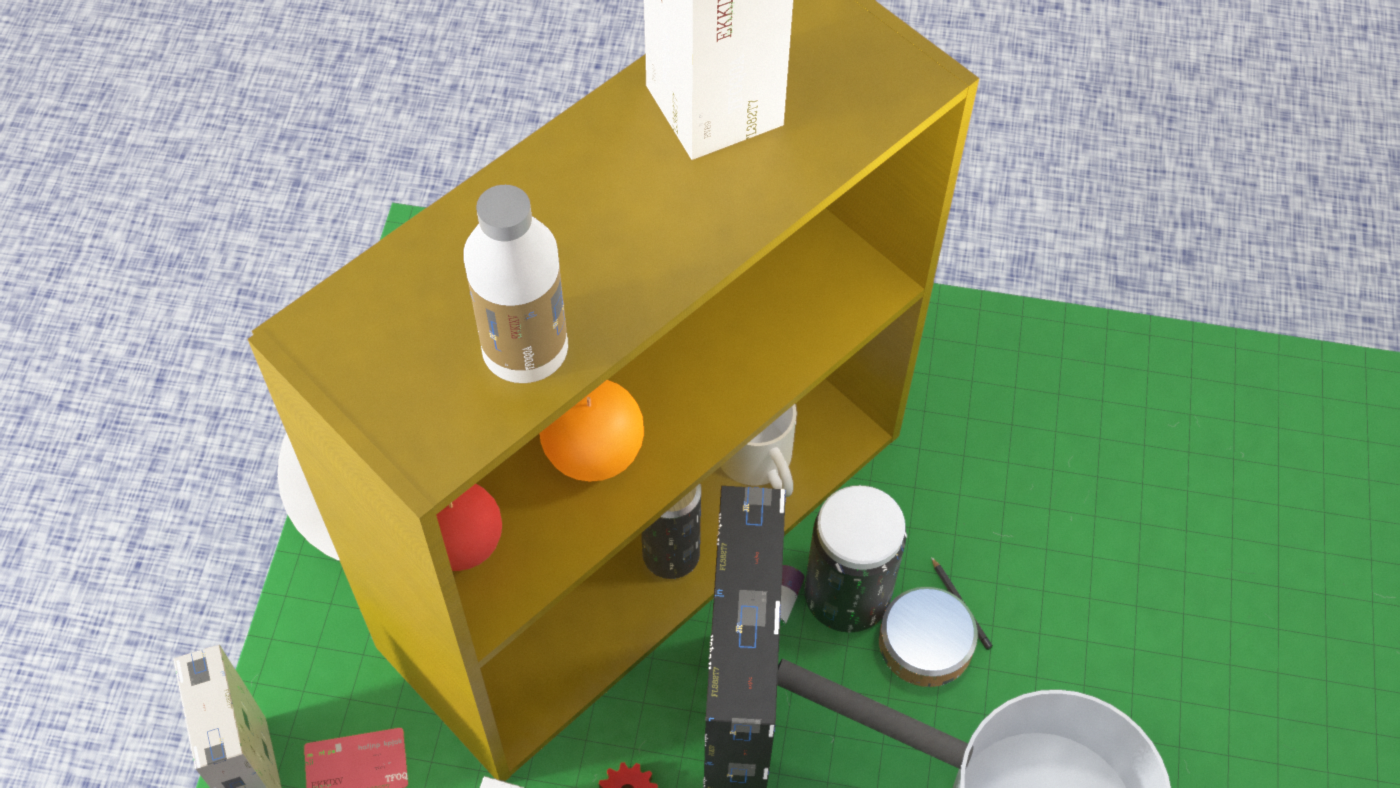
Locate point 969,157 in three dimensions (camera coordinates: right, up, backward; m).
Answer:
(0.413, 0.363, -2.585)

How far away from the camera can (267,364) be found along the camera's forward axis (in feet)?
3.52

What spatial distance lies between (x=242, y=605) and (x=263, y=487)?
0.17m

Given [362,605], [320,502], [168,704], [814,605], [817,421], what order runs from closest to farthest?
[320,502] → [362,605] → [814,605] → [817,421] → [168,704]

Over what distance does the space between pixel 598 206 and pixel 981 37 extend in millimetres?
1725

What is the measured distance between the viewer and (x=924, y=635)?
1490 millimetres

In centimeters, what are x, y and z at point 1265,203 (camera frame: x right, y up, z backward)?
(85.4, 28.8, -254.4)

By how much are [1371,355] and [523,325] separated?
103.3 cm

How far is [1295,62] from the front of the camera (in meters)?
2.69

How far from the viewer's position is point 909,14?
107.61 inches

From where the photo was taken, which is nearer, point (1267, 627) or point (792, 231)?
point (792, 231)

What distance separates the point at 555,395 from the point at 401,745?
545 millimetres

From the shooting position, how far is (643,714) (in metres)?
1.49

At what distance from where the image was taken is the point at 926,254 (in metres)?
1.36

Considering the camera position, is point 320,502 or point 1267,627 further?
point 1267,627

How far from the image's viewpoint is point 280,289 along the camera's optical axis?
2.45m

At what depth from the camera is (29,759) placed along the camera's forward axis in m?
2.09

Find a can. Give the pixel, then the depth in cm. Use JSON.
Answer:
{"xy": [927, 636], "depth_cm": 148.9}

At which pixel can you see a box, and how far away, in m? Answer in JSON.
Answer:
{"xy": [224, 723], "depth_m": 1.302}
